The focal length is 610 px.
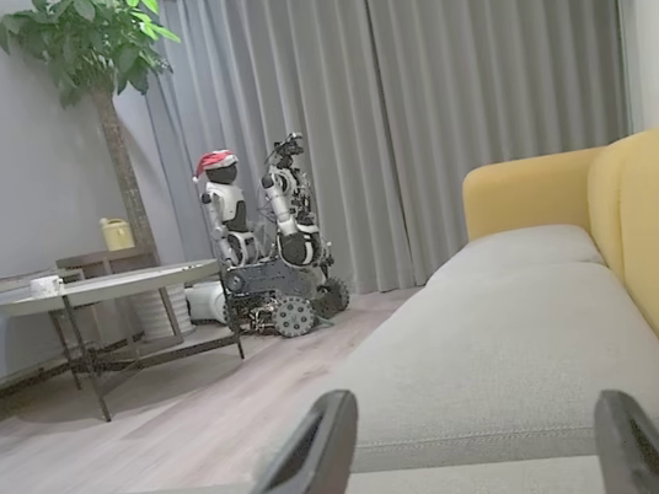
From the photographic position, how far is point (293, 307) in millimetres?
3123

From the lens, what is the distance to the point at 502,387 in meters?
0.717

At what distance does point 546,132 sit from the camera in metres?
3.575

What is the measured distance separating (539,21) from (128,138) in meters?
2.500

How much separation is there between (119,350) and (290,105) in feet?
5.982

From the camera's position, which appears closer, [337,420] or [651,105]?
[337,420]

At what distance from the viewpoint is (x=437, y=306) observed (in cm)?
128.4

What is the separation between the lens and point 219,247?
4274 mm

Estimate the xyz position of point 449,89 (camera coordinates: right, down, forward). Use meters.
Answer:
(0.720, -0.931, 3.755)

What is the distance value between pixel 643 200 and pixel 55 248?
120.61 inches

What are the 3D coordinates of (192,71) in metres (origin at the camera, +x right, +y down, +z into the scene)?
(-0.813, -1.065, 4.329)

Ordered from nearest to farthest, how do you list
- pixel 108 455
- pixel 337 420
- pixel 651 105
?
pixel 337 420 < pixel 108 455 < pixel 651 105

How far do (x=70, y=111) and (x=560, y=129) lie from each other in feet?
8.851

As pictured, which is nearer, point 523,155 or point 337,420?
point 337,420

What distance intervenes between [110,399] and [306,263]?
1.155 metres

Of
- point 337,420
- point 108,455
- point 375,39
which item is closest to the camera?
point 337,420

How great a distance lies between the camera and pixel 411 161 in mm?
3872

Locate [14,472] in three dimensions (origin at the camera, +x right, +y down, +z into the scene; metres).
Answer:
(-0.920, 0.670, 1.925)

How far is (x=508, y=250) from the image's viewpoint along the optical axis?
208.1 cm

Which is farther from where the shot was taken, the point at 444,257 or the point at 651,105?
the point at 444,257

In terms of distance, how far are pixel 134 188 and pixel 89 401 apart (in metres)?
1.423

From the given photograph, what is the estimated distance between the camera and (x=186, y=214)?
14.577ft

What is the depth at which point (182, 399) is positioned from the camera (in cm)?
234.0
